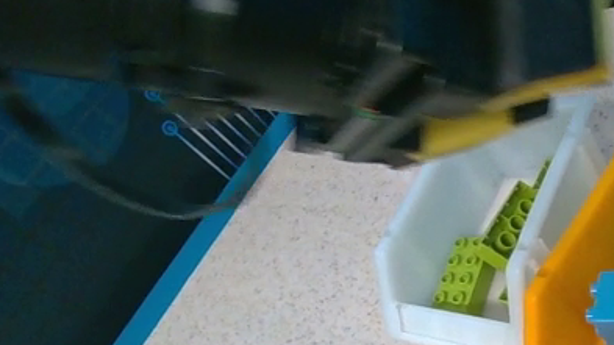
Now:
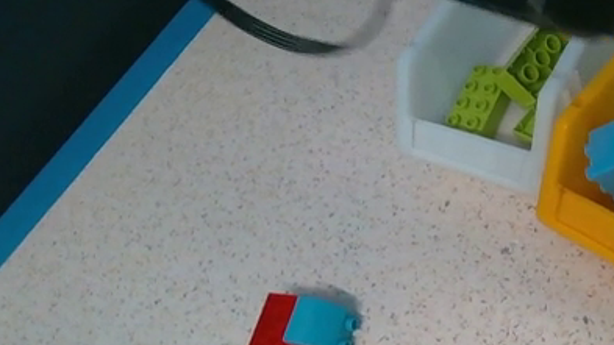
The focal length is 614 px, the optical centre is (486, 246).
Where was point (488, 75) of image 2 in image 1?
[469, 247]
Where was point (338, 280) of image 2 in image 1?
out of view
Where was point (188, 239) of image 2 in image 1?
out of view
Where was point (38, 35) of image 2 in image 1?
[73, 268]
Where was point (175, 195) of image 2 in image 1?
out of view
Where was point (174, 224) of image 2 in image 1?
out of view
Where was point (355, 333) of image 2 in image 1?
out of view
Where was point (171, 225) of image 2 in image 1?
out of view
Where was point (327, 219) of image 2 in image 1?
out of view
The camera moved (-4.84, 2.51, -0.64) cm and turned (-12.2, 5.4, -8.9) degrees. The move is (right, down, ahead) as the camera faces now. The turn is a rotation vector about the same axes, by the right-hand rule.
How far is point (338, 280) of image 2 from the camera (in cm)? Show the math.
In image 1: out of view, so can't triangulate
Depth by eye ≈ 43.6 cm
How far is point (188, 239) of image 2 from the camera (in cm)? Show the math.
In image 1: out of view, so can't triangulate
Depth by eye ≈ 50.3 cm
